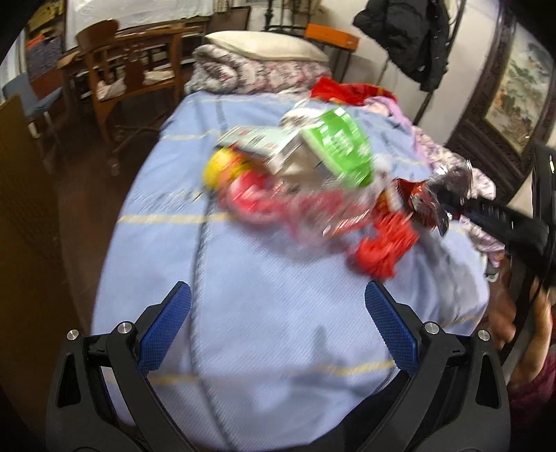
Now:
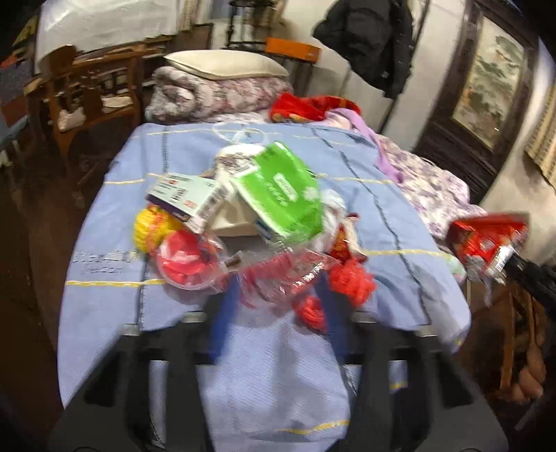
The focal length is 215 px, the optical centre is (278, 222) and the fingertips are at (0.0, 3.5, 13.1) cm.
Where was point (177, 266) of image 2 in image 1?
[248, 201]
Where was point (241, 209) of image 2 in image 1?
[307, 158]
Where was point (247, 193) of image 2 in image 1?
[317, 141]
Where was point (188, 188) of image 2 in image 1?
[267, 135]
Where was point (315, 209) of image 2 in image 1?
[368, 161]
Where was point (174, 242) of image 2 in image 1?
[246, 181]
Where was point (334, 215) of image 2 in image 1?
[380, 177]
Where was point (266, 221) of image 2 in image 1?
[329, 164]
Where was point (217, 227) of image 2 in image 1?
[286, 171]
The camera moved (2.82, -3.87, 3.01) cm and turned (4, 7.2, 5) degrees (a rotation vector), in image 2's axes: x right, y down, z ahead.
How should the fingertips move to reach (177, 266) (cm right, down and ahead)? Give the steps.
In image 1: (248, 201)
Lens distortion: too large to triangulate
Depth ≈ 15.1 cm
Right of the camera ≈ -7.8 cm
Down from the camera ≈ 3.4 cm
Offset = (right, down, depth) - fingertips = (-7.8, 3.4, 15.1) - (0.0, 3.5, 13.1) = (-7.8, -0.1, 2.0) cm
Between the fingers? no
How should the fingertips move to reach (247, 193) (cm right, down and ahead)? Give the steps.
In image 1: (317, 141)
Lens distortion: too large to triangulate
Depth ≈ 15.7 cm
Right of the camera = (x - centre x) * depth / focal length = (247 - 278) * 15.7 / 215 = -2.3 cm
Down from the camera = (y - centre y) * depth / focal length = (193 - 222) * 15.7 / 215 = -2.1 cm
Offset = (right, down, depth) - fingertips = (-2.3, -2.1, 15.7) - (0.0, 3.5, 13.1) = (-2.3, -5.6, 2.6) cm
Between the fingers? no
